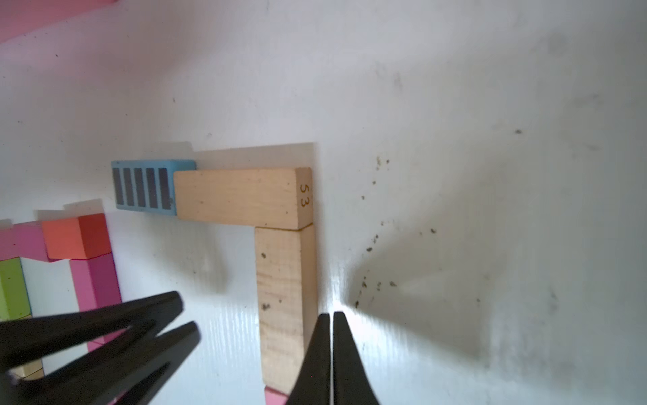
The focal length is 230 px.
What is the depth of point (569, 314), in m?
0.08
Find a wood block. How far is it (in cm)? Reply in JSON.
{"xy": [259, 197], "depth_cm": 10.1}
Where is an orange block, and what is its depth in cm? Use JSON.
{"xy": [77, 238], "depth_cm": 16.3}
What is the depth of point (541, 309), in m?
0.08
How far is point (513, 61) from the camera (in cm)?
7.7
